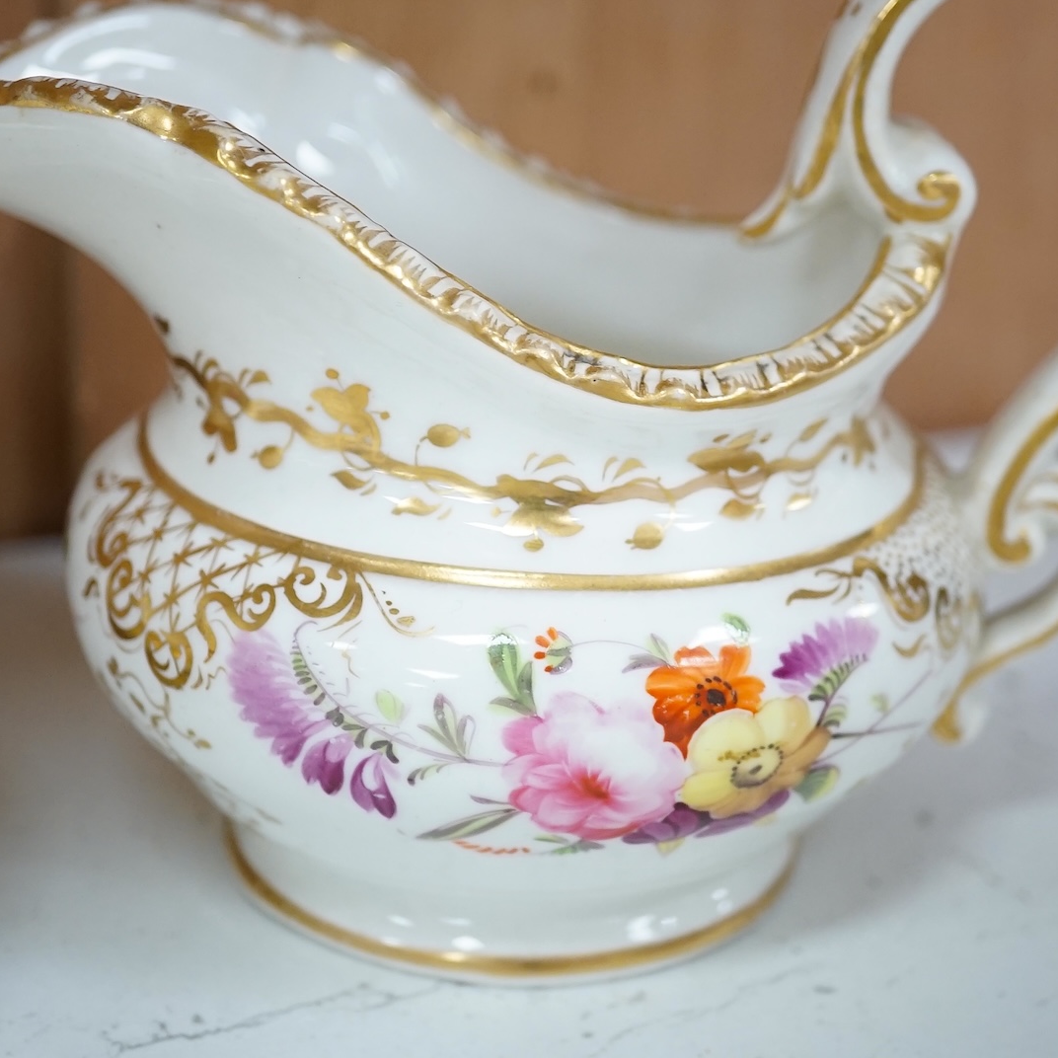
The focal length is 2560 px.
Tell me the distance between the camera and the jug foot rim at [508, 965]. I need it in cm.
27.6
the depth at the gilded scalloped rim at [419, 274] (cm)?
24.7
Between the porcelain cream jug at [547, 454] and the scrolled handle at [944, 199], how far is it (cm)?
5.4
